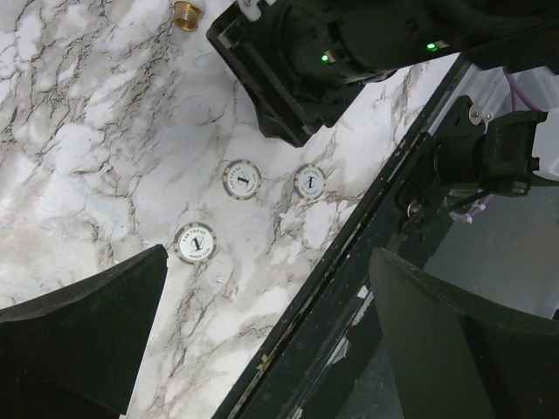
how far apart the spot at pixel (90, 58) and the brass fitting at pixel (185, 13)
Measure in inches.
3.4
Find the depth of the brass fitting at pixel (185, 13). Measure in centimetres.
28.3
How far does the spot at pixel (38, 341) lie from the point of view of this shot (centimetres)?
7.2
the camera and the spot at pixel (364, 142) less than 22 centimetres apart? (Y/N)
N
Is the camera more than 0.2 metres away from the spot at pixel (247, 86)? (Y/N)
Y
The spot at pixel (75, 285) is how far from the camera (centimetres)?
10.0
